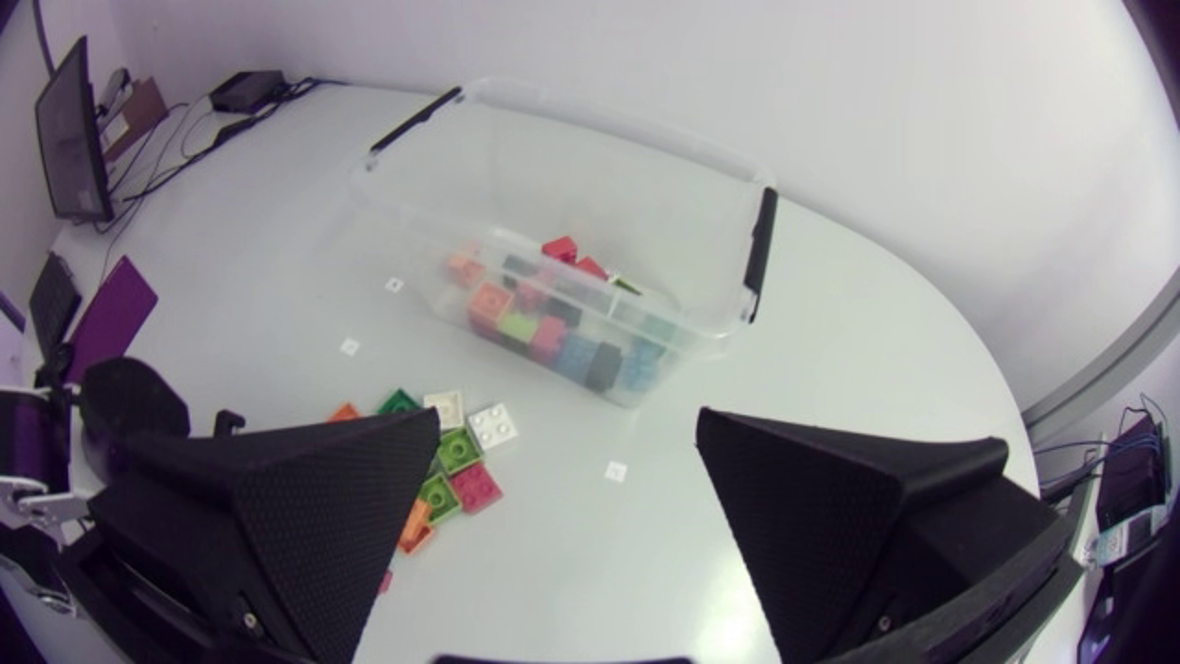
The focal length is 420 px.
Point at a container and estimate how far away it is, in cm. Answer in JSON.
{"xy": [576, 222], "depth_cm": 42.1}
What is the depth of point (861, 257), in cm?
50.7
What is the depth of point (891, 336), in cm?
43.1
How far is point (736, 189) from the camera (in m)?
0.317
